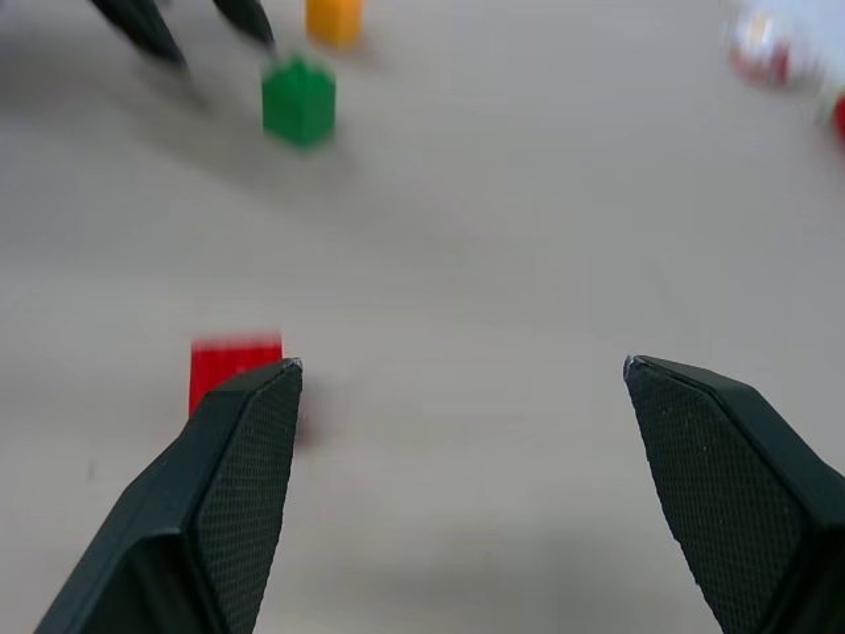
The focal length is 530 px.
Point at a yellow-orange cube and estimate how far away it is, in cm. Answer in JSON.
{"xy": [333, 20], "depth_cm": 37.5}
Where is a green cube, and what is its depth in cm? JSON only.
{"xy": [297, 91], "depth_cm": 28.2}
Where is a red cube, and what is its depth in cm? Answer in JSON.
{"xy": [221, 357], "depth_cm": 16.9}
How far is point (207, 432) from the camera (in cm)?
6.8
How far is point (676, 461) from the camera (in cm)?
8.4
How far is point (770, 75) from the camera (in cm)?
55.5
